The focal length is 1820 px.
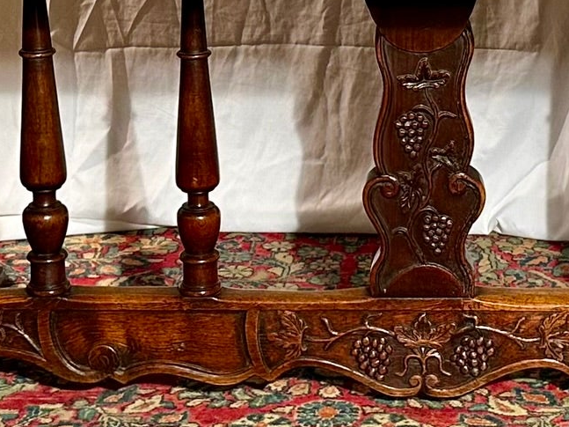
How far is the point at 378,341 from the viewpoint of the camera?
2403mm

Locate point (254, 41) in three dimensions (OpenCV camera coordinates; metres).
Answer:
(-0.05, -0.29, 3.13)

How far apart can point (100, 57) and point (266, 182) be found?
1.19ft

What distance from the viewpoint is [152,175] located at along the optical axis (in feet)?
10.6

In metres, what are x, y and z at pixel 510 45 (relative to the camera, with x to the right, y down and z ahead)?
(0.39, -0.29, 3.10)

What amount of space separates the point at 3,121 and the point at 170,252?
0.37m

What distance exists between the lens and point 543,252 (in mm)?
3100

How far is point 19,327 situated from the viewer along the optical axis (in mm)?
2461

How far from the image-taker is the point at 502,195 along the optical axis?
125 inches

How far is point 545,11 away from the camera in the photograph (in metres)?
3.06

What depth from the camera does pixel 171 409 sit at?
2.49 m

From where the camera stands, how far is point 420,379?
242 centimetres

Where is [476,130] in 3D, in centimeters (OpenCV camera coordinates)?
(34, -15, 320)

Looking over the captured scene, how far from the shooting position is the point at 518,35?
3.09 metres
